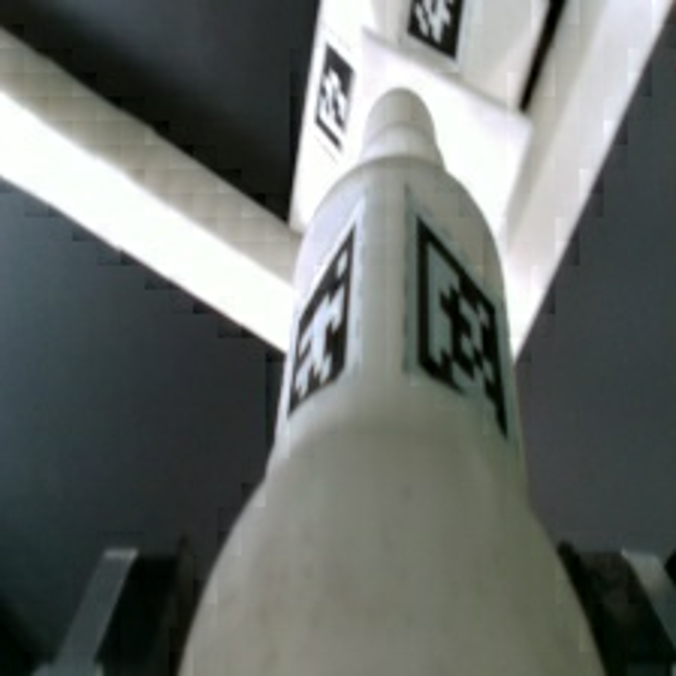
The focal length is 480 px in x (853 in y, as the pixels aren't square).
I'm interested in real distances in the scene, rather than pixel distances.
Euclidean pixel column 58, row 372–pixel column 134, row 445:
5 cm
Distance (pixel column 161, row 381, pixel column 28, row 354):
7 cm
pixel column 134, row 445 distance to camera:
28 cm
